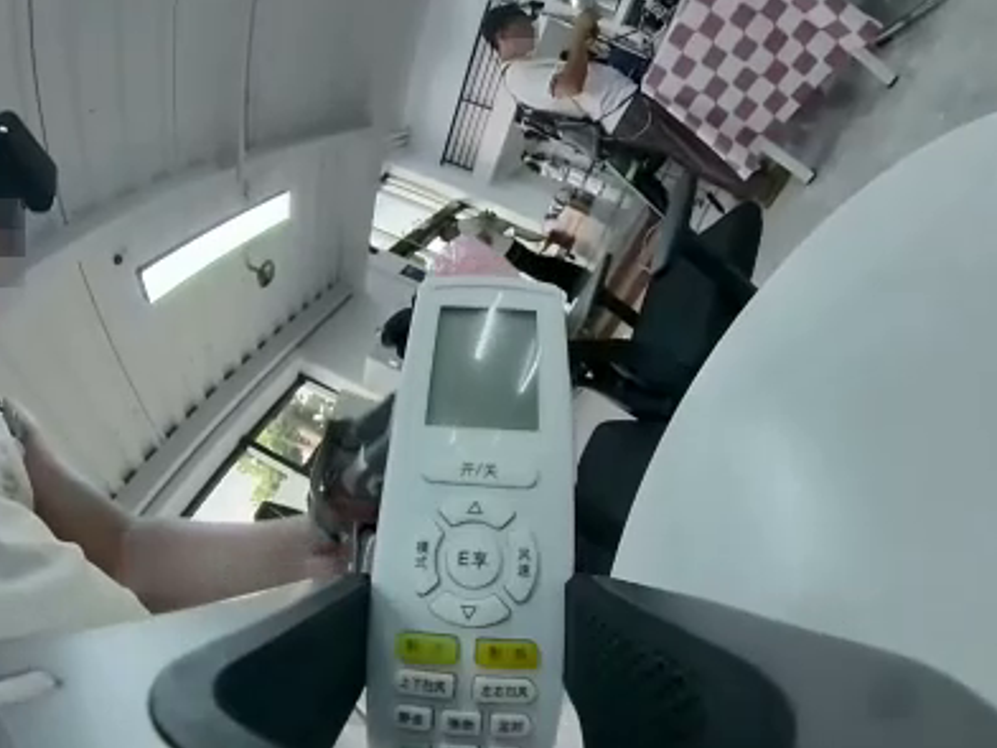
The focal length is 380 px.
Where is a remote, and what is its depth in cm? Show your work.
Location: (476, 515)
Opposite edges: (378, 532), (573, 536)
Span in pixels = √((573 - 378)² + (536 - 532)²) = 195 px
True span ≈ 5.2 cm
Distance from the camera = focal length × true span / span in pixels = 380 × 5.2 / 195 = 10.1 cm
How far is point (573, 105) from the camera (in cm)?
138.9
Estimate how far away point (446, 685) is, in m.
0.082
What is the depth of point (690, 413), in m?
0.337
